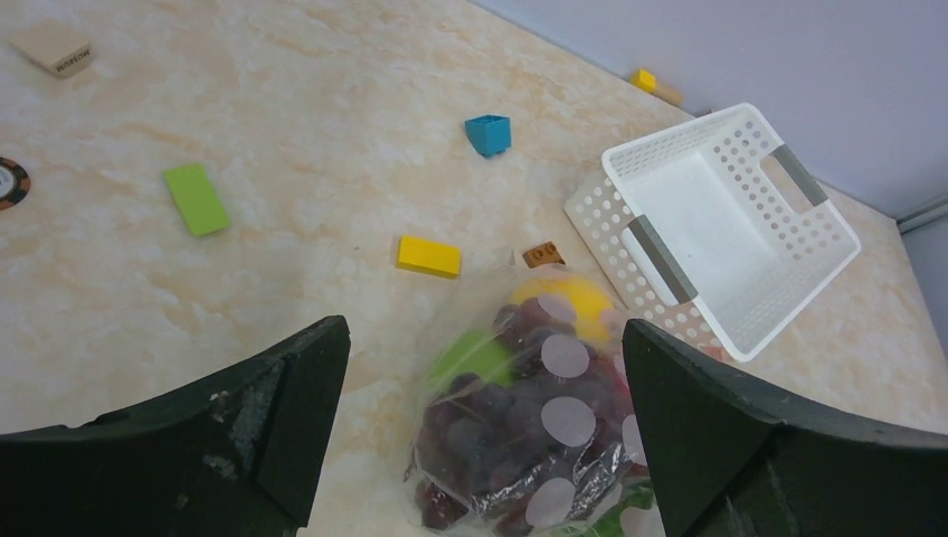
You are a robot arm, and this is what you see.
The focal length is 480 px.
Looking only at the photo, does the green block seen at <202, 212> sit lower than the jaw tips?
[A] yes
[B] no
[B] no
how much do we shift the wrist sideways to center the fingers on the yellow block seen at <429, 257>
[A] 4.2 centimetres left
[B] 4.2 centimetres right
[A] 4.2 centimetres left
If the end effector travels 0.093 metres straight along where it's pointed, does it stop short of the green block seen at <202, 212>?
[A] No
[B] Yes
[B] Yes
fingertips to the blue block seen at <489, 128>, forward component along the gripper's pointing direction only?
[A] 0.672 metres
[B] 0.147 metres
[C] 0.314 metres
[C] 0.314 metres
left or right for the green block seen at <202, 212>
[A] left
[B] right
[A] left
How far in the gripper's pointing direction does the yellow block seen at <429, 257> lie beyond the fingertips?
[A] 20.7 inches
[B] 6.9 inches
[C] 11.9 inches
[B] 6.9 inches
